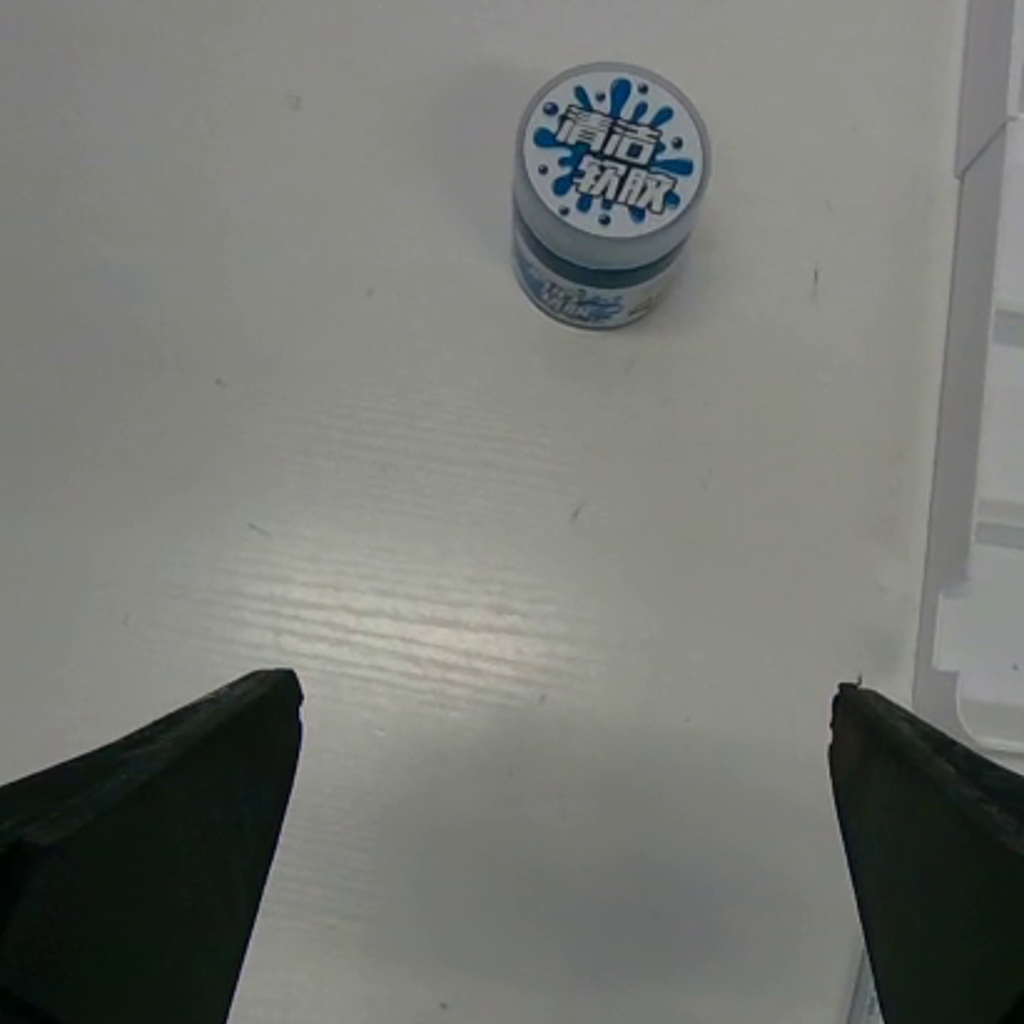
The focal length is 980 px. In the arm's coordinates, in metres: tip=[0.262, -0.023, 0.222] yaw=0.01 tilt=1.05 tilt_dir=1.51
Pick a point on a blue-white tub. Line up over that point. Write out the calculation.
Blue-white tub: pixel (611, 193)
Spot straight below the gripper: (517, 732)
Offset right in the image ≈ 0.025 m
Offset up in the image ≈ 0.168 m
Image right, in the arm's axes = (cos(yaw), sin(yaw)) = (cos(0.01), sin(0.01)) = (1.000, 0.010)
Image up, in the arm's axes = (-sin(yaw), cos(yaw)) = (-0.010, 1.000)
Move = offset right · image right + offset up · image up = 0.025 · (1.000, 0.010) + 0.168 · (-0.010, 1.000) = (0.023, 0.168) m
Goal = tip + move = (0.262, -0.023) + (0.023, 0.168) = (0.285, 0.145) m
Distance to move = √(0.023² + 0.168²) = 0.170 m
Lined up to begin with (within 0.02 m)? 0.170 ≥ 0.02, so no
